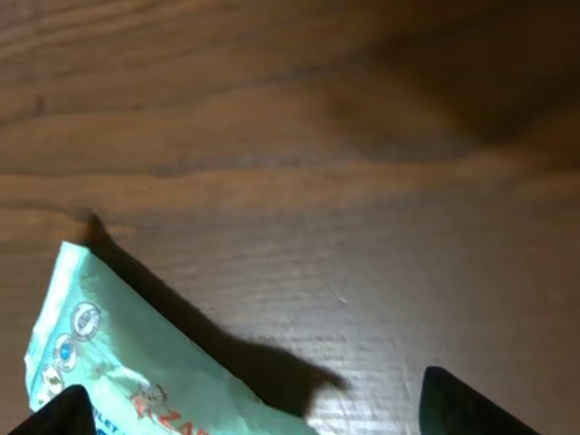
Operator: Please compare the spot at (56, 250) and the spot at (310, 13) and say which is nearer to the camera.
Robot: spot at (310, 13)
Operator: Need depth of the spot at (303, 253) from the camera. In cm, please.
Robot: 17.9
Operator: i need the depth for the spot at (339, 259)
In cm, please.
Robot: 17.6
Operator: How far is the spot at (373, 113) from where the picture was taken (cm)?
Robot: 16.8
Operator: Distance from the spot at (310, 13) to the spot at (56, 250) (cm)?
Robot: 13.8
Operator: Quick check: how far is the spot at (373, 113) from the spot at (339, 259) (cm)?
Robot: 5.0
